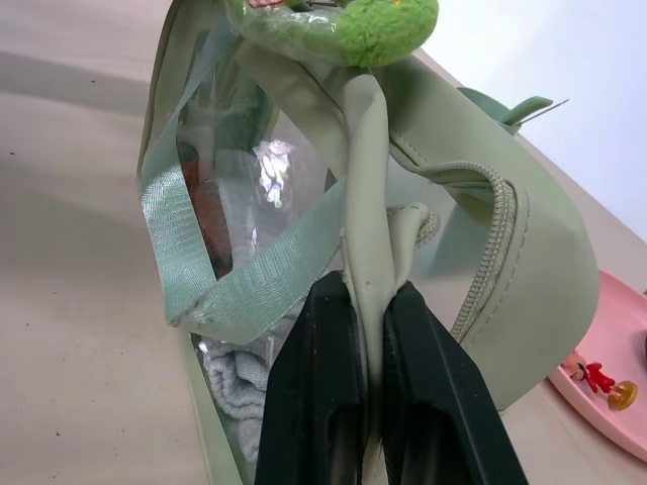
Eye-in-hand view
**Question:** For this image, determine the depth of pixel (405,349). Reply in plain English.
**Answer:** Relative to the camera, pixel (405,349) sits at a depth of 0.065 metres.

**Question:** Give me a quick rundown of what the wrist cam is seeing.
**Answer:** Black gripper fingers are pinching part of a pale green zippered bag that's hanging open over a light surface. Inside the bag there's clear plastic and some grey fabric, and a fuzzy bright green item is at the top of the frame. A pink dish with small red and gold items sits off to the right.

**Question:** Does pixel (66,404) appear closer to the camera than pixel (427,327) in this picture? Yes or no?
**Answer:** No

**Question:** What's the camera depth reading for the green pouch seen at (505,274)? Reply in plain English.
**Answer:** From the lens, the green pouch seen at (505,274) is about 0.089 metres away.

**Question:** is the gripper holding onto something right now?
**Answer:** Yes, it's pinching the material

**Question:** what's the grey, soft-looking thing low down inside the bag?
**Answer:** Some bunched-up grey fabric

